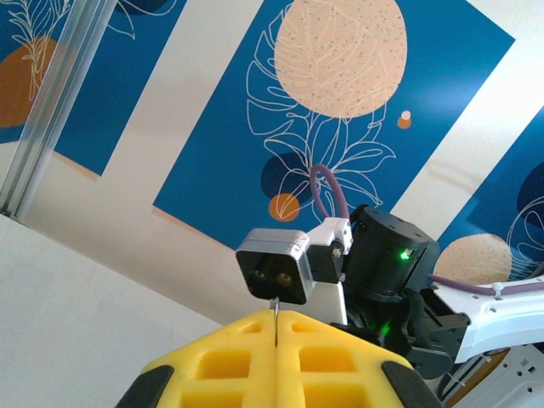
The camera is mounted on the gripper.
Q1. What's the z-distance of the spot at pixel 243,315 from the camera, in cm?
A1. 74.4 cm

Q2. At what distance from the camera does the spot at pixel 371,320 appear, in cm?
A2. 27.5 cm

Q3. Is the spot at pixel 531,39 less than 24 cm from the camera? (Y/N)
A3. N

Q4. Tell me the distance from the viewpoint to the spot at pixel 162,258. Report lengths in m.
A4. 0.701 m

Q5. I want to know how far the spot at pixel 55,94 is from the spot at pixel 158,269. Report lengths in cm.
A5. 38.2 cm

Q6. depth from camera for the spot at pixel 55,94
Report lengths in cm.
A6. 58.4 cm

